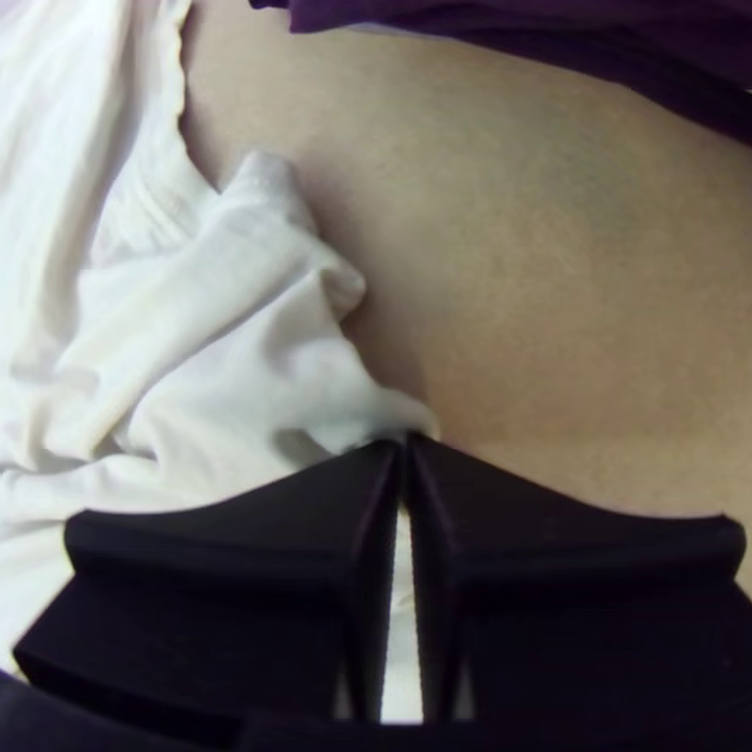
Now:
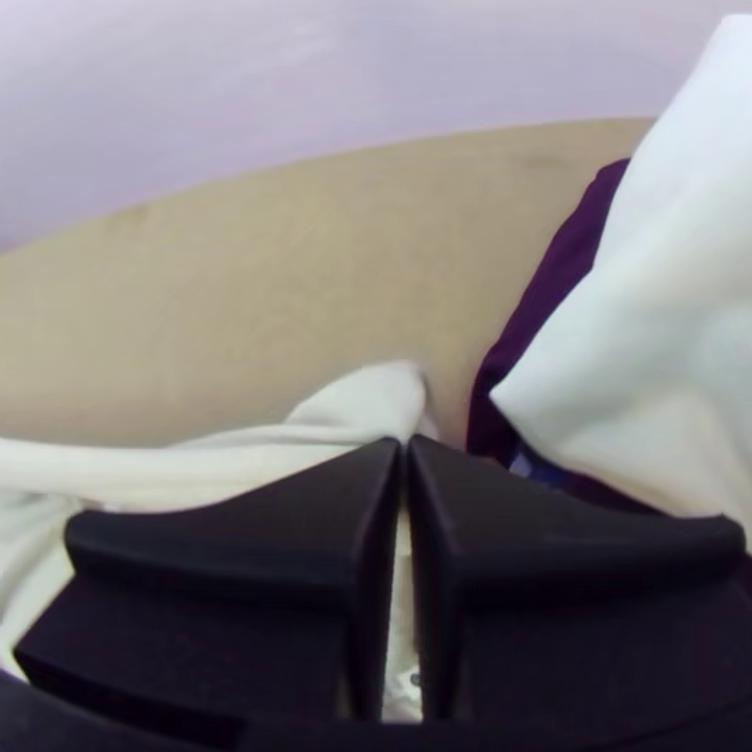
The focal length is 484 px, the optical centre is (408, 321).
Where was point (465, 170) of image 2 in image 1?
out of view
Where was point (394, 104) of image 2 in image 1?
out of view
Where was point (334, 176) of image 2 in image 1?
out of view
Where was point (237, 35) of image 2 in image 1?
out of view
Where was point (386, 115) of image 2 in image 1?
out of view
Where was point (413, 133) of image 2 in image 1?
out of view
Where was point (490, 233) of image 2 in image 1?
out of view
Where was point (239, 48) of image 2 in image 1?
out of view
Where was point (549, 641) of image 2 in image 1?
on the gripper
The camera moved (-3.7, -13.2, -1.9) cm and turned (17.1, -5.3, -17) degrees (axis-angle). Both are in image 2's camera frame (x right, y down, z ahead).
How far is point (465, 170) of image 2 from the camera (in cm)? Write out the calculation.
Same point in image 1: out of view, so can't triangulate
Depth ≈ 29.1 cm
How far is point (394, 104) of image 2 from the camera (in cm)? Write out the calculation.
Same point in image 1: out of view, so can't triangulate
Depth ≈ 41.7 cm
